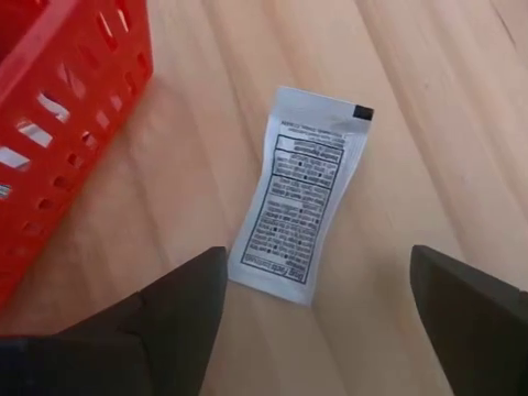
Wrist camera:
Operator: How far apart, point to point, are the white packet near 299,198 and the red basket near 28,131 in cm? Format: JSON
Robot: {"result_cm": 7.2}
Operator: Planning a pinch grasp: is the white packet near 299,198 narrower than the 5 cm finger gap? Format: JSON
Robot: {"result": true}
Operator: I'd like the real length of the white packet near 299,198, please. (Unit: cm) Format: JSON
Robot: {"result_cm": 6.8}
